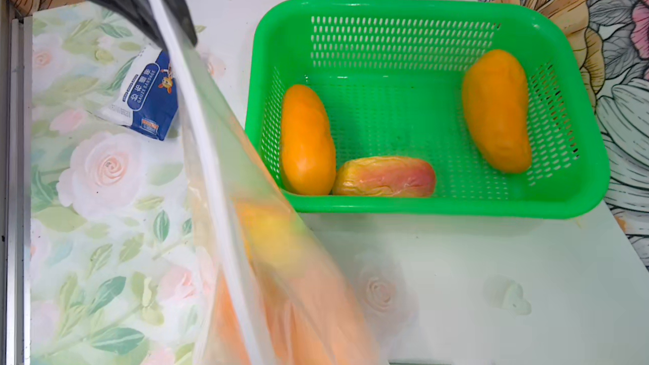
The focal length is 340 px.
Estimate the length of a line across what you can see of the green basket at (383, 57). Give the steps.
Physical size ≈ 37.2 cm
Edges: (248, 102), (591, 111)
Apparent size = √((591 − 248)² + (111 − 102)²) = 343 px
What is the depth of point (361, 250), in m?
0.407
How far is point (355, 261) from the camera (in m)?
0.402
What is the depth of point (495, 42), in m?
0.446
